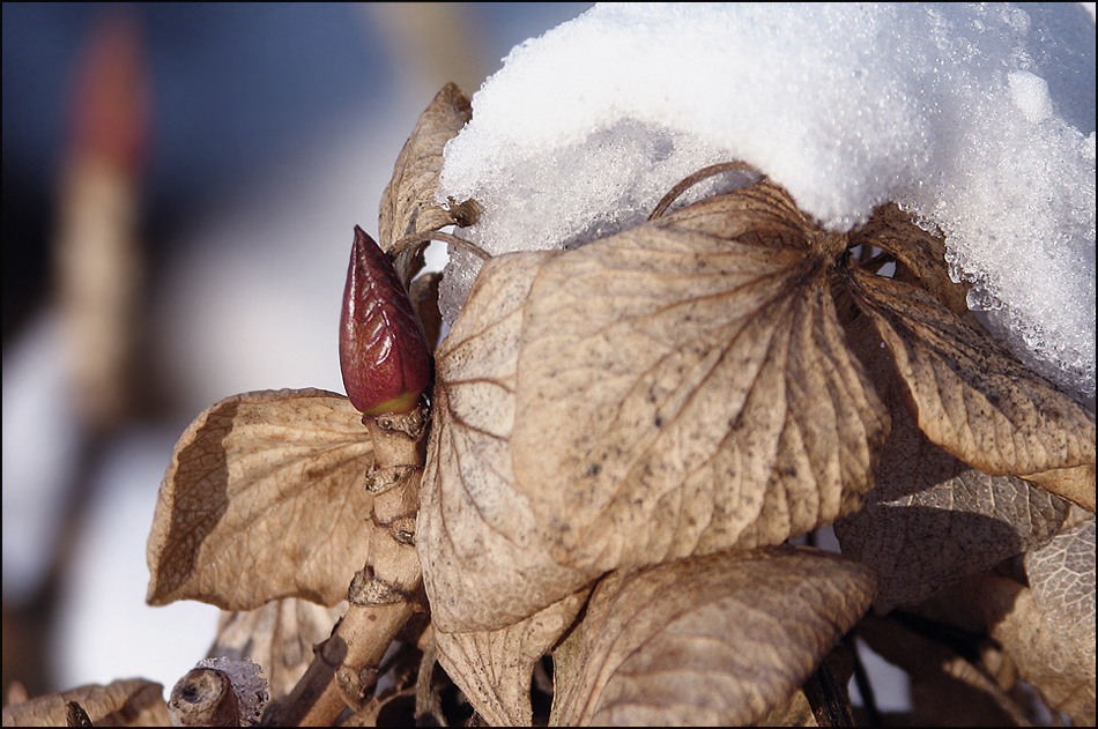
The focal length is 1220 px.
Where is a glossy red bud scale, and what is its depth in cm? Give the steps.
Location: (381, 336)
Edge pixels: (356, 225), (393, 413)
Span in pixels = √((393 − 356)² + (413 − 225)²) = 192 px
Real span ≈ 1.3 cm
Depth = focal length × real span ÷ span in pixels = 1220 × 1.3 ÷ 192 = 8.3 cm
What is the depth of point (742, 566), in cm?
7.7
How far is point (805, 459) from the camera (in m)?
0.074
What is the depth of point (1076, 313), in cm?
9.2
